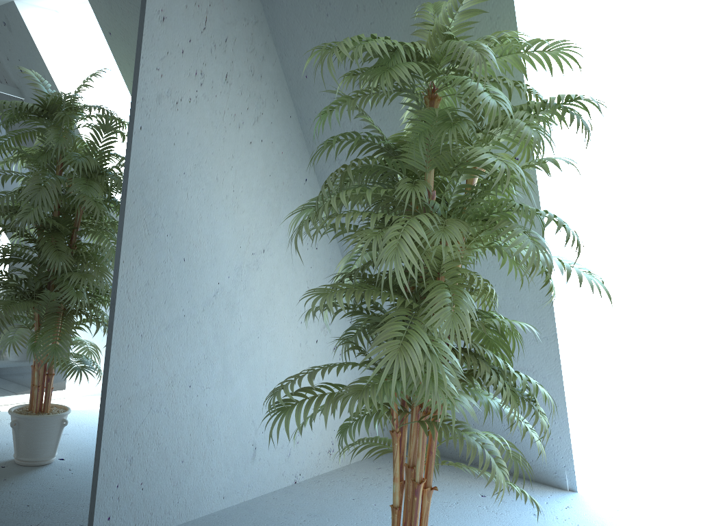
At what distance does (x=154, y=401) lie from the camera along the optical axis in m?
2.34

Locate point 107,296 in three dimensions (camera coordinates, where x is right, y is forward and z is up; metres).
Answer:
(-0.87, 2.16, -0.12)

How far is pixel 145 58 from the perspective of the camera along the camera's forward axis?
221 centimetres

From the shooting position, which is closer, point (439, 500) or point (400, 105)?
point (400, 105)

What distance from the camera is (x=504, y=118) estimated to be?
5.46 ft

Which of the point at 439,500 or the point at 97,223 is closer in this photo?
the point at 97,223

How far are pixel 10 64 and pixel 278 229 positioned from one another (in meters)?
1.31

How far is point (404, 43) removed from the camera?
5.45ft

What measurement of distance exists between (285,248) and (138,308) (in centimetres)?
85

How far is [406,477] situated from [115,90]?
1.64 metres

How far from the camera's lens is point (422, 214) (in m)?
1.57

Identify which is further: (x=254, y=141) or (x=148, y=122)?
(x=254, y=141)

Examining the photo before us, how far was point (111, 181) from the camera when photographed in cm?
215

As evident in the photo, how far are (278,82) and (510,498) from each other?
2.39 m

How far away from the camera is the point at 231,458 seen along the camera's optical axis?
106 inches

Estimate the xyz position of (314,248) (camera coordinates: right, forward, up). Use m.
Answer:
(-0.18, 3.10, 0.08)

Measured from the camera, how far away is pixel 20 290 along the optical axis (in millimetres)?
1908

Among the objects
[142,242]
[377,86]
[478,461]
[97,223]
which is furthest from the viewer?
[478,461]

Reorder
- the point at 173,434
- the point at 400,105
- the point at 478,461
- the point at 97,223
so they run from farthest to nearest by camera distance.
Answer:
the point at 478,461 > the point at 400,105 > the point at 173,434 > the point at 97,223

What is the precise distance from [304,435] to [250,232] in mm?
1121

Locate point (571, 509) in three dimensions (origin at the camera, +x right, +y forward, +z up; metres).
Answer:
(1.12, 3.09, -1.25)

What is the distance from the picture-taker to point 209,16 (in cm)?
244

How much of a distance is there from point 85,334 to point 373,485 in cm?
175
